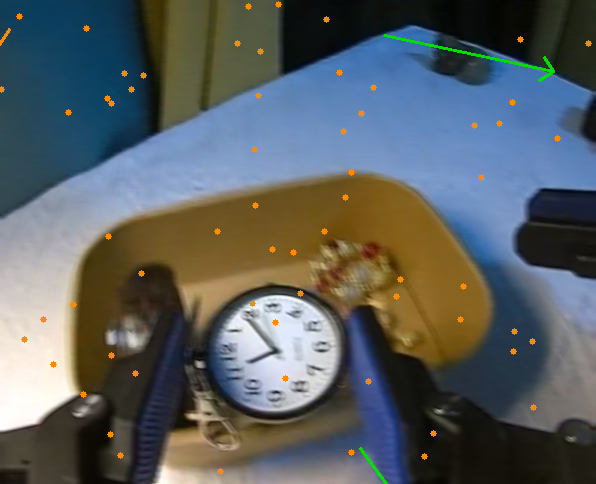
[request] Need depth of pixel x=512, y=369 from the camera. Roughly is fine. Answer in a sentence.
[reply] Pixel x=512, y=369 sits about 208 mm away.
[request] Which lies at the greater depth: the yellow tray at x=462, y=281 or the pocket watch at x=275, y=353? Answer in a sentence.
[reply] I'd go with the yellow tray.
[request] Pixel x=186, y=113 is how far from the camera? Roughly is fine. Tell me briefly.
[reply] Depth: 381 mm.
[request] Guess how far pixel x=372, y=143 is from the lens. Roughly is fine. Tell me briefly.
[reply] Maybe 351 mm.
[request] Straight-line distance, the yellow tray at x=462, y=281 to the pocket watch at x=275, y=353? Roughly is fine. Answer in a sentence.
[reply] The distance is about 103 mm.
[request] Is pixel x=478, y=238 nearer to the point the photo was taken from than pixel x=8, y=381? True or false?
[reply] False
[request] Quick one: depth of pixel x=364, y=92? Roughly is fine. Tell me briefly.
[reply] Around 411 mm.
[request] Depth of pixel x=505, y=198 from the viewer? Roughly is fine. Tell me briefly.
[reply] About 300 mm.
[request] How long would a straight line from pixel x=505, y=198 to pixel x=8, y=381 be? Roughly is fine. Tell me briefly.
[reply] Roughly 335 mm in a straight line.
